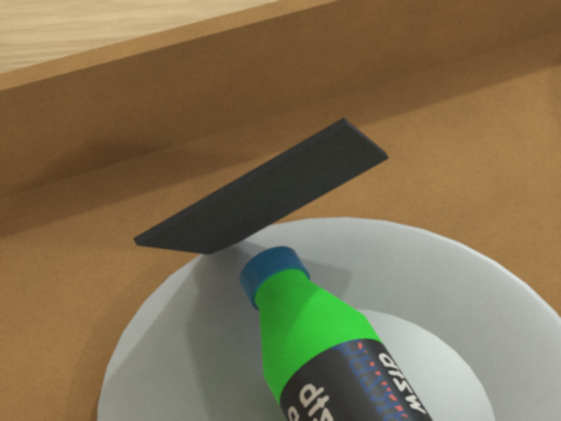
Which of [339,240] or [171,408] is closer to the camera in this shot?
[171,408]

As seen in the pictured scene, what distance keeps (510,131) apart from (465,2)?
0.079 meters

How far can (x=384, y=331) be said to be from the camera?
0.503 meters

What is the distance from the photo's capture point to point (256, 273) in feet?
1.545

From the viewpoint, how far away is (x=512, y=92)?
627 mm

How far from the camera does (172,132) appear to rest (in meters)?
0.579

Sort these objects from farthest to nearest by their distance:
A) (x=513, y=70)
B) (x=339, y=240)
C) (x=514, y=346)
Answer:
(x=513, y=70) > (x=339, y=240) > (x=514, y=346)

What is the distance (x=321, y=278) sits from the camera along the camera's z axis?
51.7 centimetres

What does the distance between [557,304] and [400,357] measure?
3.51 inches

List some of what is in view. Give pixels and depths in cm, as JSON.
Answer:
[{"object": "tile", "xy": [268, 192], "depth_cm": 45.2}]

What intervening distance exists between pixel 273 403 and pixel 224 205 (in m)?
0.099

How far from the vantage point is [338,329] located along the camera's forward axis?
433 mm

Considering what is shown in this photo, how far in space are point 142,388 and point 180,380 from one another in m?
0.018

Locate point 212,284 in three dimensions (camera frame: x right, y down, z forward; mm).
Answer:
(-33, 36, 507)

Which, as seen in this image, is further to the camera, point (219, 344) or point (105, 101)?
point (105, 101)

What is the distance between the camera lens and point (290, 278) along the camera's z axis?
1.530 feet

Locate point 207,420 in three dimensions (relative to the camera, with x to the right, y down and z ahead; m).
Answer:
(-0.033, 0.094, 0.468)

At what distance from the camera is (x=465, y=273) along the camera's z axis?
0.516 m
